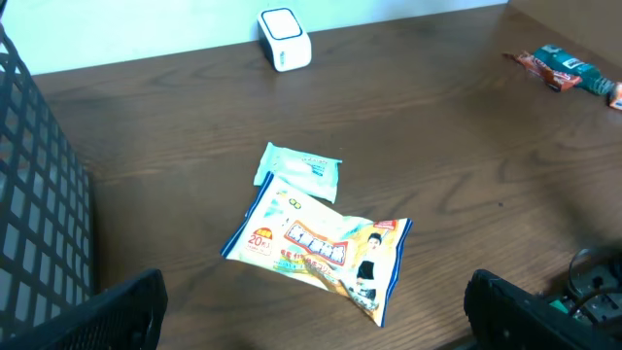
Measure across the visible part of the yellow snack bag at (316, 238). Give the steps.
Actual span ≈ 21.9 cm
Endpoints: (250, 209), (398, 274)
Span in pixels = √((398 − 250)² + (274 − 209)²) = 162 px
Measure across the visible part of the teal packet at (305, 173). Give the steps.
Actual span ≈ 12.9 cm
Endpoints: (259, 163), (337, 180)
Span in pixels = √((337 − 259)² + (180 − 163)²) = 80 px
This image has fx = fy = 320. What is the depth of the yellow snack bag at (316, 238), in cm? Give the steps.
Distance from the camera = focal length × actual span / span in pixels = 320 × 21.9 / 162 = 43.3 cm
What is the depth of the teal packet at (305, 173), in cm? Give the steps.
Distance from the camera = focal length × actual span / span in pixels = 320 × 12.9 / 80 = 51.6 cm
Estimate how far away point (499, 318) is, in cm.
7.9
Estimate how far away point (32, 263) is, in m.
0.241
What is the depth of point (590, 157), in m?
0.577
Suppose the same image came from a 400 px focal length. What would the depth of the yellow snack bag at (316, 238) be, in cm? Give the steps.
Distance from the camera = focal length × actual span / span in pixels = 400 × 21.9 / 162 = 54.1 cm
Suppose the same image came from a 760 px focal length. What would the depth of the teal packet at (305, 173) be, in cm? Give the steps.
Distance from the camera = focal length × actual span / span in pixels = 760 × 12.9 / 80 = 122.5 cm
